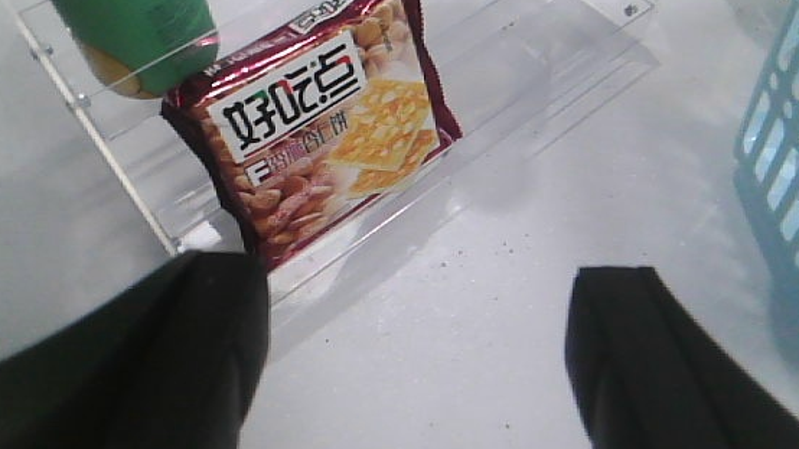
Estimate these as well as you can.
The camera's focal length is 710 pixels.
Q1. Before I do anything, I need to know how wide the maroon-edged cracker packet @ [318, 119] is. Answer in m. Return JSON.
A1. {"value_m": 0.137}

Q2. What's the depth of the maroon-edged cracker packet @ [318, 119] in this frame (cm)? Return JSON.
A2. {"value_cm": 36.4}

